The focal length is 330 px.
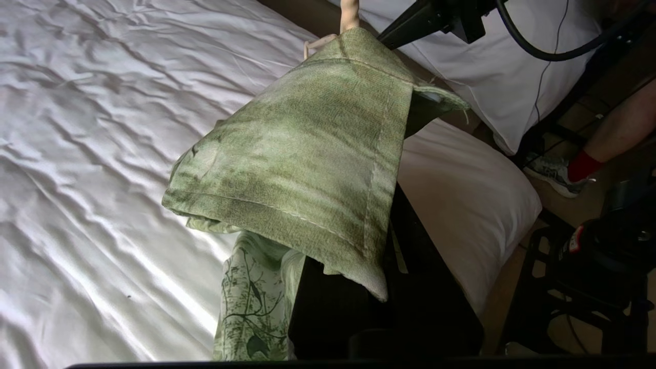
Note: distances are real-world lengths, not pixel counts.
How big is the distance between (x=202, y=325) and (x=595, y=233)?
0.501m

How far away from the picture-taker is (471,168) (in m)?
0.565

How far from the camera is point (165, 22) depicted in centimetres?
64.5

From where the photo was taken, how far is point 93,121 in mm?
500

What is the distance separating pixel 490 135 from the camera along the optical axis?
1.330m

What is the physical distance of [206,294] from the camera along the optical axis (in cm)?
38.1

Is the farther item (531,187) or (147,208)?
(531,187)

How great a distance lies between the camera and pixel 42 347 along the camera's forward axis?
1.117 ft

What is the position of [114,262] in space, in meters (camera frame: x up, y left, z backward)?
(-0.087, 0.253, -0.397)

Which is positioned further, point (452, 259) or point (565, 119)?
point (565, 119)

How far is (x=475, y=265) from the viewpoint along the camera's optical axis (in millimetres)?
481

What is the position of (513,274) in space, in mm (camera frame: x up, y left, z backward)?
(-137, -304, -528)

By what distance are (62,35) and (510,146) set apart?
1.280m

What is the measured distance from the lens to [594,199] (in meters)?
1.340

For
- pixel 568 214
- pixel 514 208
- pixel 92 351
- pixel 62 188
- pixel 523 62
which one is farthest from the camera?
pixel 568 214

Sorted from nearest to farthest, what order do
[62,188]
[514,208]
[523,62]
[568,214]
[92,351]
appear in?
1. [92,351]
2. [62,188]
3. [514,208]
4. [523,62]
5. [568,214]

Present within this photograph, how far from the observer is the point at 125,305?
0.371 meters

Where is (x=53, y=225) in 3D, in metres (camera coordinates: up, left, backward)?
(-0.045, 0.337, -0.411)

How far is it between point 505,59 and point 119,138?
106.1 centimetres

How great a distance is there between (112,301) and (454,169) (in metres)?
0.519

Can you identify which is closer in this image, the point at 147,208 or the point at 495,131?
the point at 147,208

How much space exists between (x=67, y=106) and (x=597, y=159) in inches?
63.65

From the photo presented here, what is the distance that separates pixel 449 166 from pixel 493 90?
0.711 metres
